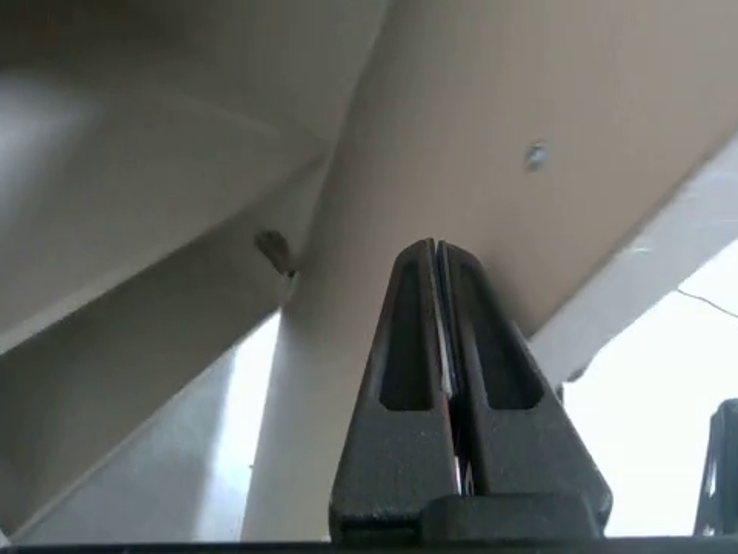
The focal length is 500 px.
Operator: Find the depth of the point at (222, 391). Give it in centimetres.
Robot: 75.0 centimetres
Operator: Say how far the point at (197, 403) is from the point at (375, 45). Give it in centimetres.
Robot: 55.1 centimetres
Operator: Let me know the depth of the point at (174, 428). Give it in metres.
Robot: 0.700 metres
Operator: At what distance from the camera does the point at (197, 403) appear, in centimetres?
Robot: 73.1 centimetres
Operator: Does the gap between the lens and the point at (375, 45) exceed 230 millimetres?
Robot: yep
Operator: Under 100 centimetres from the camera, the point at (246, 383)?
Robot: yep
